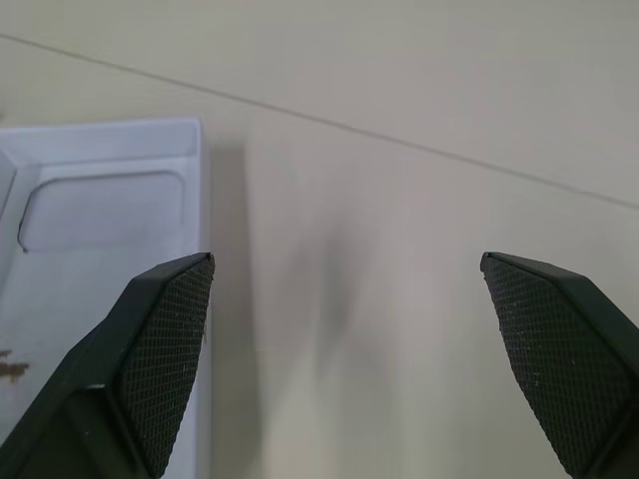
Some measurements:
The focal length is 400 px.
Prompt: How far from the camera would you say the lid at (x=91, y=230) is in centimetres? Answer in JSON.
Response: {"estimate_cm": 19}

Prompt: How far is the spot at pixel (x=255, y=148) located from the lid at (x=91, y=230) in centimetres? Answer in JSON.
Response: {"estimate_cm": 10}

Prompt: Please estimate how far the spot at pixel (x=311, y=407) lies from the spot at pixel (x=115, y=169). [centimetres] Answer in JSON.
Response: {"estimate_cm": 16}

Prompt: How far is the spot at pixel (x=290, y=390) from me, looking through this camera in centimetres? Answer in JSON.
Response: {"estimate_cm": 16}

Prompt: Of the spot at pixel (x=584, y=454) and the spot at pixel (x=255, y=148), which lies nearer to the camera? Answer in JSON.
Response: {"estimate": "spot at pixel (x=584, y=454)"}

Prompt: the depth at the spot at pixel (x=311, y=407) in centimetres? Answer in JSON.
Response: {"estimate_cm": 15}

